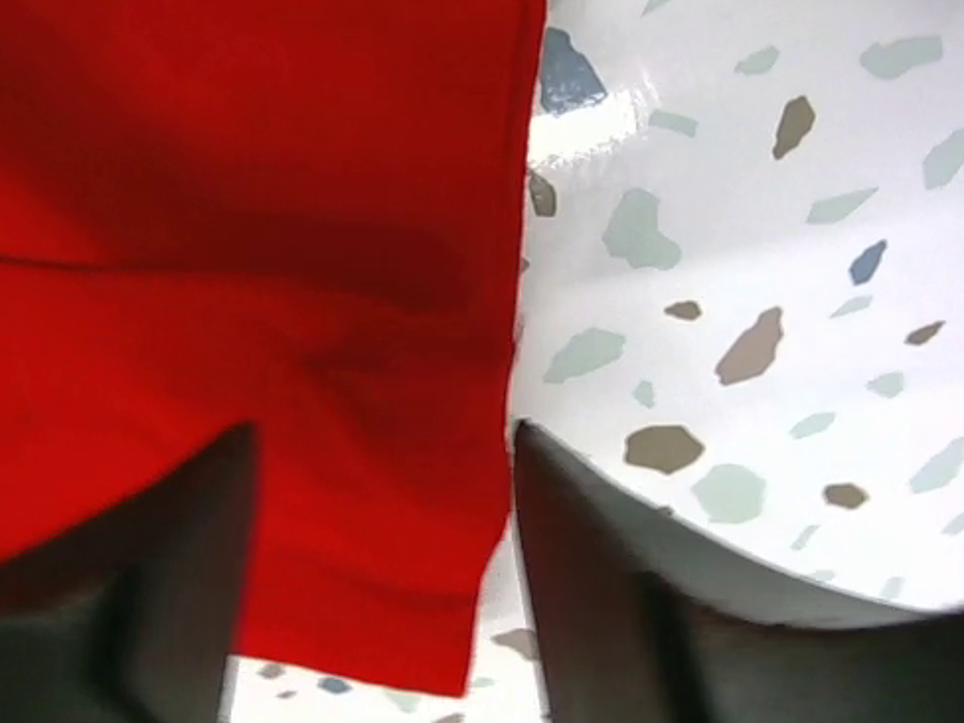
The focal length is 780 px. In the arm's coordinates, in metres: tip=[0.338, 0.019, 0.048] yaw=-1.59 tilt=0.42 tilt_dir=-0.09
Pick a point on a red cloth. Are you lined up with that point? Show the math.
Red cloth: pixel (133, 153)
Spot straight below the gripper: (378, 360)
Error right in the picture ~ -0.050 m
Error up in the picture ~ 0.048 m
Picture right, in the arm's axes = (cos(yaw), sin(yaw)) = (cos(-1.59), sin(-1.59)) = (-0.019, -1.000)
Picture up, in the arm's axes = (-sin(yaw), cos(yaw)) = (1.000, -0.019)
Move = error right * picture right + error up * picture up = -0.050 * (-0.019, -1.000) + 0.048 * (1.000, -0.019) = (0.049, 0.049) m
New position = tip + move = (0.338, 0.019) + (0.049, 0.049) = (0.387, 0.068) m
Distance to move = sqrt(0.049**2 + 0.049**2) = 0.069 m
Lined up (within 0.02 m)? 0.069 >= 0.02, so no
